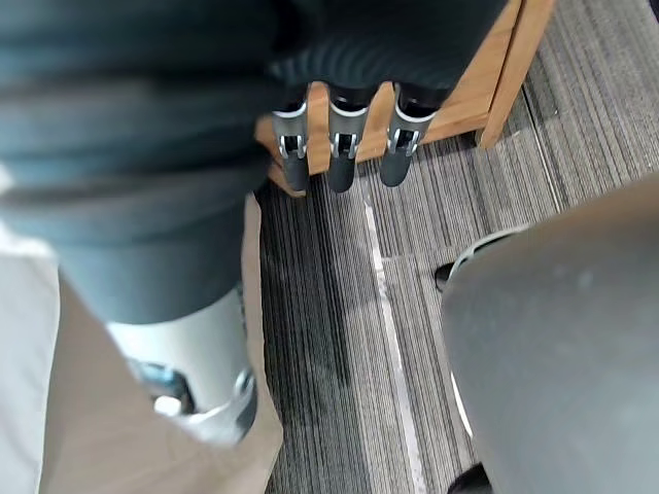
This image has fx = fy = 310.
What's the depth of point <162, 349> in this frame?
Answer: 7.4 cm
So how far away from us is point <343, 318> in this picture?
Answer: 57.2 cm
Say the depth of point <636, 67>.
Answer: 45.9 cm
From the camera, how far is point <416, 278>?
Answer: 53.6 cm
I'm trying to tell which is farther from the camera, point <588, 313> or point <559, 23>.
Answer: point <559, 23>
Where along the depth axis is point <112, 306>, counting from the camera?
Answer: 6.0 cm
